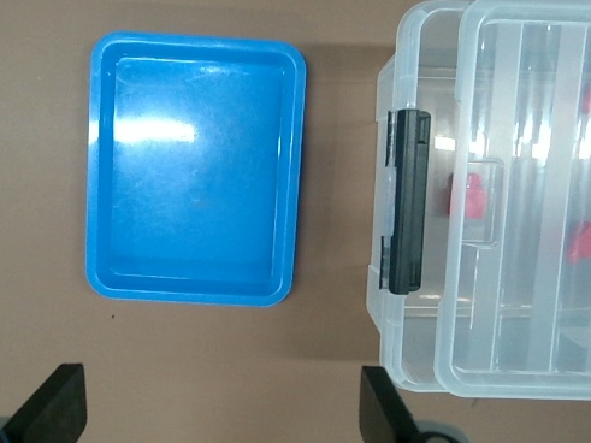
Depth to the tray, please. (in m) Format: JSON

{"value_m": 0.605}

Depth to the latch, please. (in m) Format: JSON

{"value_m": 0.444}

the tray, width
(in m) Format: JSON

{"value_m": 0.263}

